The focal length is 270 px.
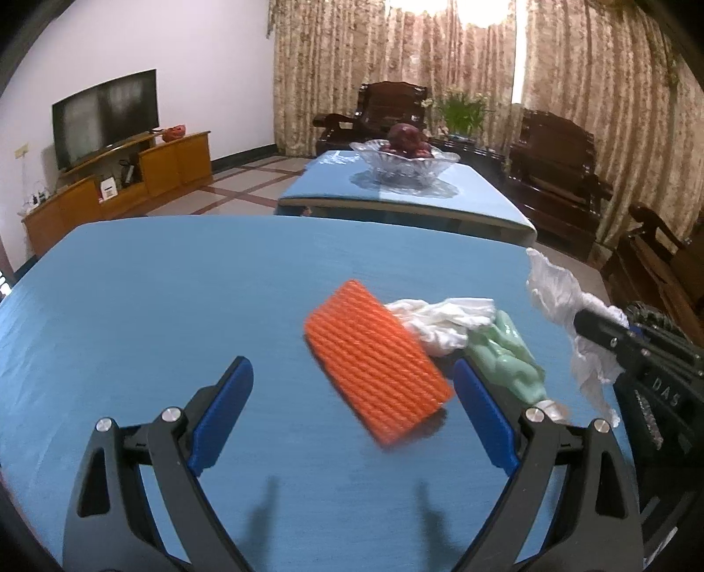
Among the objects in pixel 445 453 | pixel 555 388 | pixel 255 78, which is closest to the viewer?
pixel 445 453

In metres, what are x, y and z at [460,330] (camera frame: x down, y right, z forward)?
(0.033, 0.085, 0.204)

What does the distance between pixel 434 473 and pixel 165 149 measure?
2860 mm

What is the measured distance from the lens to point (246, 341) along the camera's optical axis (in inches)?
9.28

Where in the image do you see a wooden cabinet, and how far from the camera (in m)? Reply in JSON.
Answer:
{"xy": [134, 189], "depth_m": 1.711}

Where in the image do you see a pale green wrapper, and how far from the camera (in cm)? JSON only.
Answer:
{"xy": [511, 357], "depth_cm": 17.3}

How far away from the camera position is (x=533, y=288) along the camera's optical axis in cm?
17.1

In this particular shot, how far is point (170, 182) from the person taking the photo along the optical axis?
203.8 centimetres

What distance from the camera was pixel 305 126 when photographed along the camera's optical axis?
3.051m

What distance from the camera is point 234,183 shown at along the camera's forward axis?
7.777 ft

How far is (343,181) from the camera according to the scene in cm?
62.8

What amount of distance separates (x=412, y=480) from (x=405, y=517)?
0.028m

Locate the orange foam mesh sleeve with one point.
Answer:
(374, 361)

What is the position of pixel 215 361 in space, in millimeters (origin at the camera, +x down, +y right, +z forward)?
(66, -125, 215)

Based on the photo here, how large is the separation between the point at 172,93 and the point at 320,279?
10.276 ft

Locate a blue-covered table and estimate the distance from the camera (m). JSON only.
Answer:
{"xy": [132, 308], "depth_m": 0.257}

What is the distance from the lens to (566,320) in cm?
14.8

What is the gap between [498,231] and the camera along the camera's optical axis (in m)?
0.513

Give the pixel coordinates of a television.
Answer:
(104,115)

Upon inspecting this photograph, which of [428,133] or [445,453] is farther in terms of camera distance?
[428,133]

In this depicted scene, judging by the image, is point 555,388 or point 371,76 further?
point 371,76

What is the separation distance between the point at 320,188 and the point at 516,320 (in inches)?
19.02
